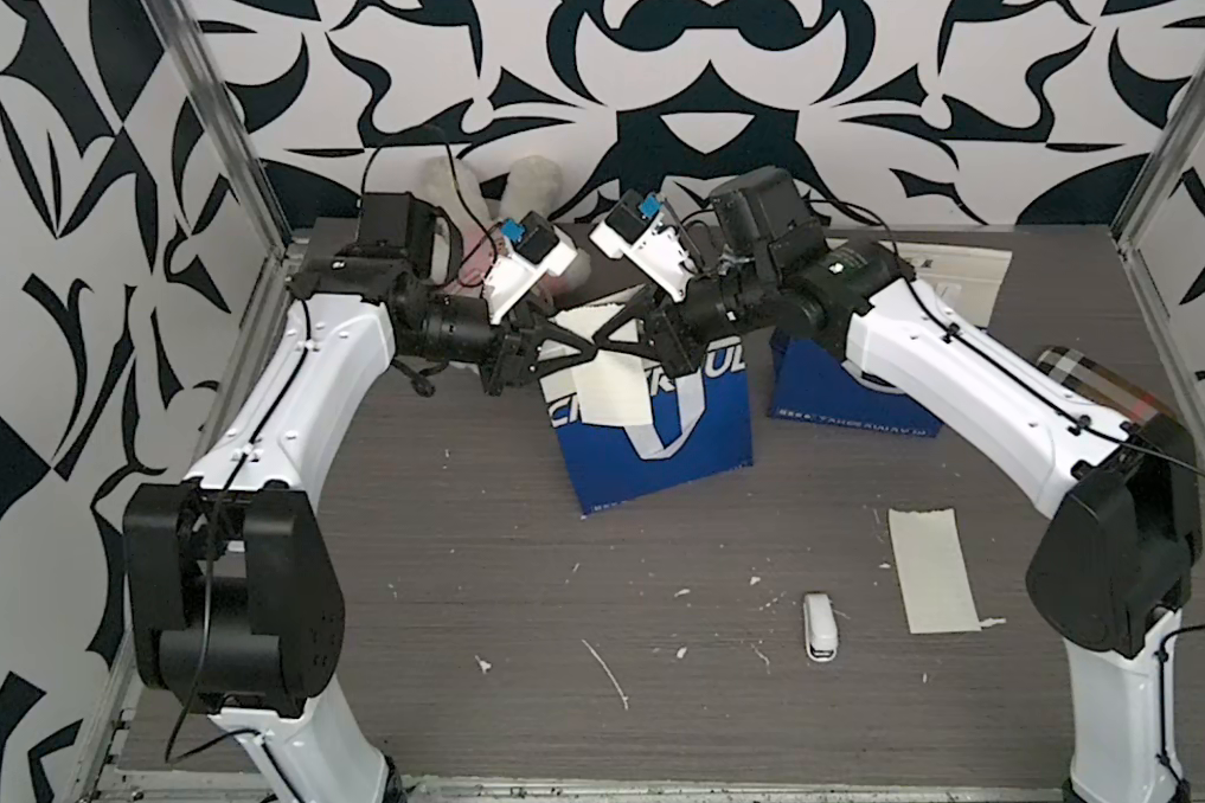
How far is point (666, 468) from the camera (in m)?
0.877
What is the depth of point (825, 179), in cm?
121.3
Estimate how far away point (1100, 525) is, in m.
0.487
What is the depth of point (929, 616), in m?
0.893
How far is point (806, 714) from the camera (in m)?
0.840
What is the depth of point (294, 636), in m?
0.469
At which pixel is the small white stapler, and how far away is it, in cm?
(822, 640), 84.7 cm
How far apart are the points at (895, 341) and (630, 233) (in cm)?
23.2
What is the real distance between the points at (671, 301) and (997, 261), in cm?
34.2
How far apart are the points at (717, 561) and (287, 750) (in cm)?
47.9
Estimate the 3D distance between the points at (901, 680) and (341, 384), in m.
0.599
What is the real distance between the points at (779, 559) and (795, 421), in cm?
16.3
